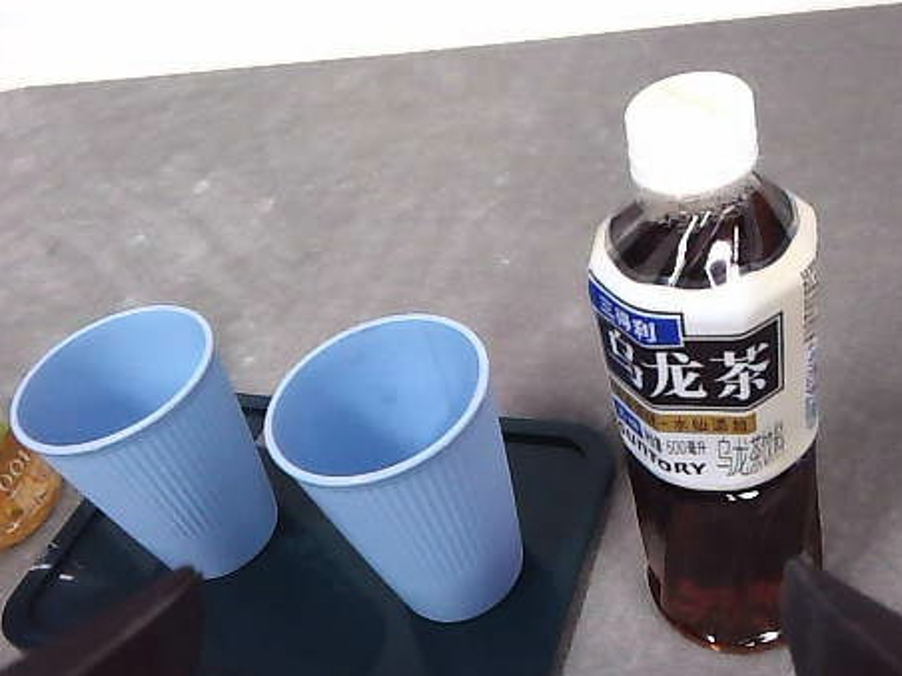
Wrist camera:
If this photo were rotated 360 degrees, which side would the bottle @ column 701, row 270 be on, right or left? right
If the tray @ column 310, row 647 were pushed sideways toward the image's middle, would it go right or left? right
